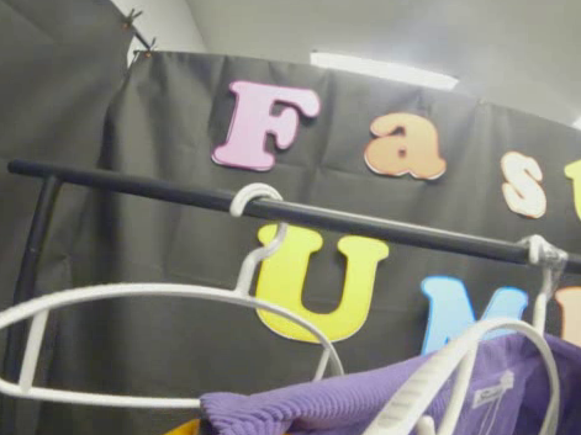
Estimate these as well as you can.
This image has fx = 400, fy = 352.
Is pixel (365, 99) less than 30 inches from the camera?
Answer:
No.
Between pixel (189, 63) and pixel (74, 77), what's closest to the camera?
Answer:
Pixel (74, 77) is nearer the lens.
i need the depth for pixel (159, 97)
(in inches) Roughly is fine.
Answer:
46 inches or so.
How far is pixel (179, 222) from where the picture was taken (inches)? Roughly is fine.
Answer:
39 inches or so.
